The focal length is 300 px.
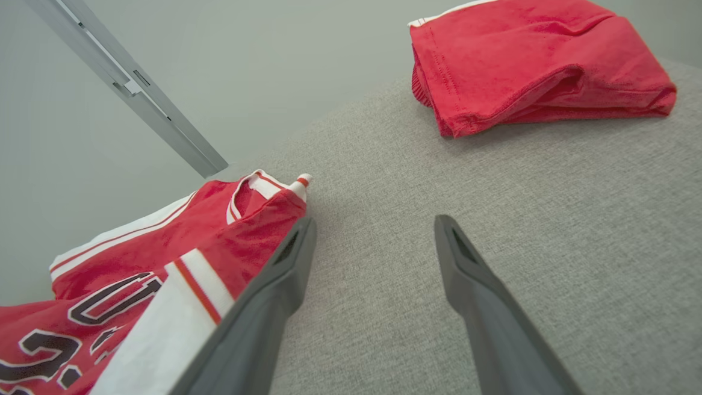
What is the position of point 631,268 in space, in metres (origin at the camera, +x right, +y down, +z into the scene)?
(0.127, 0.032, 0.125)

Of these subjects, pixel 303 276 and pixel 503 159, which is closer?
pixel 303 276

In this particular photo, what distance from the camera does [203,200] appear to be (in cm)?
31.9

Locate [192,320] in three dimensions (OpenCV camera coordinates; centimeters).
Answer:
(-7.7, 6.0, 14.6)

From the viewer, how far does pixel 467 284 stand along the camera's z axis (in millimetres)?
79

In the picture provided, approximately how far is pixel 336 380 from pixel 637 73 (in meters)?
0.243

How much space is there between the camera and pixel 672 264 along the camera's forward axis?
0.389 ft

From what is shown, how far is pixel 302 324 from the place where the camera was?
17.6 centimetres

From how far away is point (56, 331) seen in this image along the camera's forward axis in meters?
0.216

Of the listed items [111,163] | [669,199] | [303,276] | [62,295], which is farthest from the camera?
[111,163]

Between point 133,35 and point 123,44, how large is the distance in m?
0.028

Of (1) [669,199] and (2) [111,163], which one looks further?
(2) [111,163]

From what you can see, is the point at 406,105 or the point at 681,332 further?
the point at 406,105

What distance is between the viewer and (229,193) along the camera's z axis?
31.2cm

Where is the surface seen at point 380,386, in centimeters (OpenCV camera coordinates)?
(1.4, 9.0, 13.8)

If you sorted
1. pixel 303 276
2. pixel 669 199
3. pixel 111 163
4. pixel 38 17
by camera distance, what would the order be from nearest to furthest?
1. pixel 303 276
2. pixel 669 199
3. pixel 38 17
4. pixel 111 163

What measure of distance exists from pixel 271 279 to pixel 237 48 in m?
0.661

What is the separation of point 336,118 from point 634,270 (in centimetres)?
31.2

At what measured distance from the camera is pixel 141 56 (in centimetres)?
59.3

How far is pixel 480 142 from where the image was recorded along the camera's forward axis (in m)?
0.219

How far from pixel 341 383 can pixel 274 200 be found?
4.08 inches

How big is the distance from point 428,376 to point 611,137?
0.587 ft

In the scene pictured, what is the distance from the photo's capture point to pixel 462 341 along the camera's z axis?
0.135 meters
